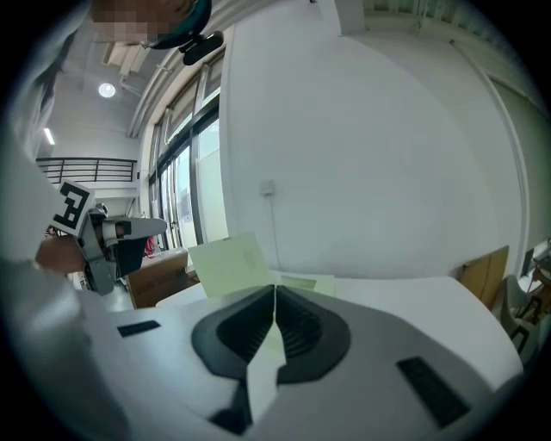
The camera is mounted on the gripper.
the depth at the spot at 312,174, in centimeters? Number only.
62.7
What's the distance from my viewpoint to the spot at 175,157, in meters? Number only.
1.983
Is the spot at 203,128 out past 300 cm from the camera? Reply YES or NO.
NO
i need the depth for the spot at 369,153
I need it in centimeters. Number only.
48.9
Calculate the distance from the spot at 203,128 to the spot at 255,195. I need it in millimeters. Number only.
1741
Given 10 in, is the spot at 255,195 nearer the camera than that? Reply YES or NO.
NO
